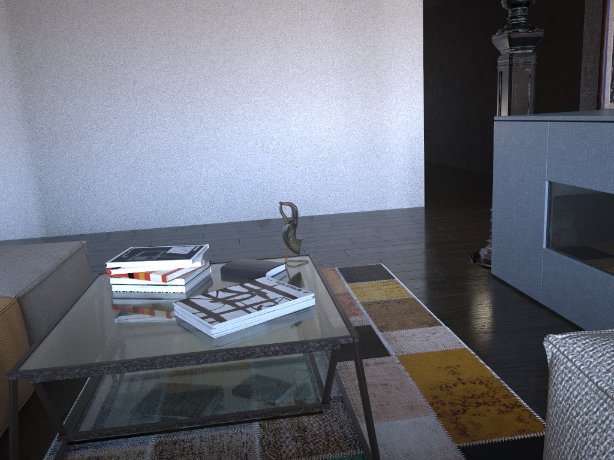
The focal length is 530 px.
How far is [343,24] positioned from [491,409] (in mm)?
3743

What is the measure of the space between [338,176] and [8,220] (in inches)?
113

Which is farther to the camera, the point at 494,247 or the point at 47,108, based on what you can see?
the point at 47,108

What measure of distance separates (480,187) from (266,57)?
9.28ft

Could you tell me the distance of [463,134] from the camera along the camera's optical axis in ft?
24.8

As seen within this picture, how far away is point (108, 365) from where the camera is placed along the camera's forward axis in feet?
3.74

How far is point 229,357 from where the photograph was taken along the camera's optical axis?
3.94ft

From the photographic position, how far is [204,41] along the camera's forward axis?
441 cm

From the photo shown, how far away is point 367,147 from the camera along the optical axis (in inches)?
188

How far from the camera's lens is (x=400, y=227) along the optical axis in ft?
13.6

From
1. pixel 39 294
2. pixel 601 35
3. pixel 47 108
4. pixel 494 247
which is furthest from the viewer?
pixel 601 35

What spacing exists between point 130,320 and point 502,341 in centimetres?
141

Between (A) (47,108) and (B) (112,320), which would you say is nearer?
(B) (112,320)

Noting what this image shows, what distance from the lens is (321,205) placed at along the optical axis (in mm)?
4839

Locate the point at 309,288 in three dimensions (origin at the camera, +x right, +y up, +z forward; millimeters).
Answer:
(8, -161, 1560)

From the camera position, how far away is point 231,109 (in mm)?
4555

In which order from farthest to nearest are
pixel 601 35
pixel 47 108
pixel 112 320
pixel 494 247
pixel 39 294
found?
pixel 601 35 → pixel 47 108 → pixel 494 247 → pixel 39 294 → pixel 112 320

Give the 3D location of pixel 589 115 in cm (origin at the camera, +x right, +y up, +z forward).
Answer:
(105, 44, 197)

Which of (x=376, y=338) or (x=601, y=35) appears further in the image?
(x=601, y=35)

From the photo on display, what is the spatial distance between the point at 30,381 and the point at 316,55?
155 inches

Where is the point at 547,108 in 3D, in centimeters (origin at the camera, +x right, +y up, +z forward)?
(248, 128, 547)

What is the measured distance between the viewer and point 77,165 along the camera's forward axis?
449 centimetres

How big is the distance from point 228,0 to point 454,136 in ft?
14.9
